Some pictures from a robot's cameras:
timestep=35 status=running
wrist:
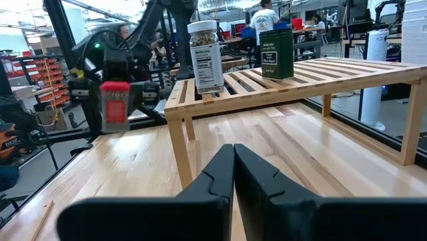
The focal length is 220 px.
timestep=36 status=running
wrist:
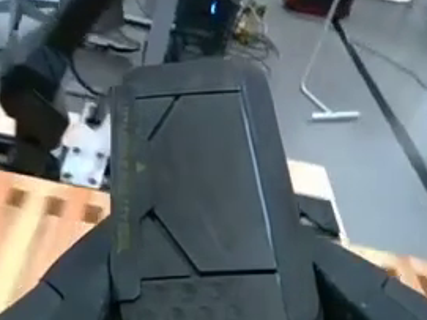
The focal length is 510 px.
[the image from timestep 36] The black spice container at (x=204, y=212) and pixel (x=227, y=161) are 11 millimeters apart.
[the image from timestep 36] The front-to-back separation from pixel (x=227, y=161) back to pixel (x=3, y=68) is 415 millimeters.
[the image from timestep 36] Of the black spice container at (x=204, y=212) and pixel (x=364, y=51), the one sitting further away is pixel (x=364, y=51).
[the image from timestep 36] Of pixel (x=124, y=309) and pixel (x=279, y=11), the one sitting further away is pixel (x=279, y=11).
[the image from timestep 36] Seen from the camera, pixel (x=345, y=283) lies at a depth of 77 millimeters.
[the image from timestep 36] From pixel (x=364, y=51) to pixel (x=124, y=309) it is 3936 millimeters.
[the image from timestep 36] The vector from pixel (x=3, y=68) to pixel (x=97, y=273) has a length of 490 millimeters.
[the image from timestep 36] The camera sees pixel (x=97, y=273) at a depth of 75 millimeters.
